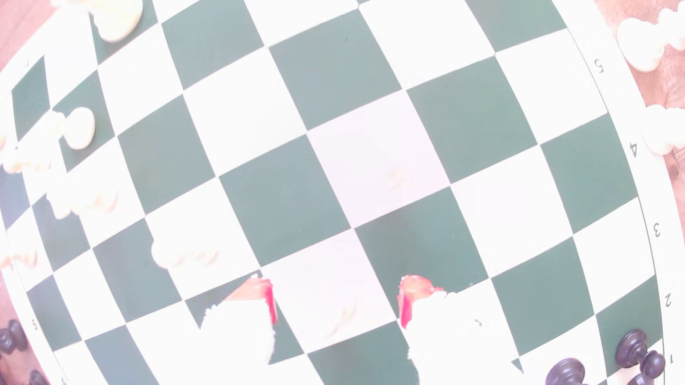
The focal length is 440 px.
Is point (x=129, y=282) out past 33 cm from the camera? No
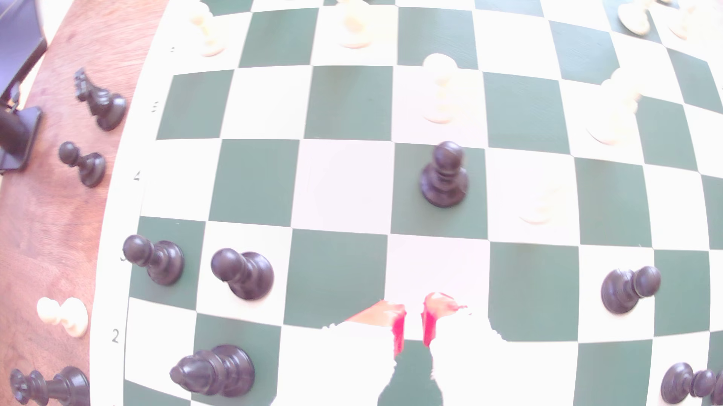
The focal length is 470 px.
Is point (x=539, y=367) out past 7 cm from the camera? Yes
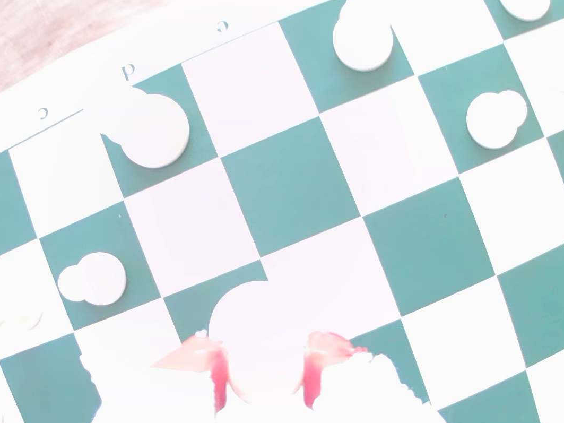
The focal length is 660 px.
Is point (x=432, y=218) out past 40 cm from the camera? No
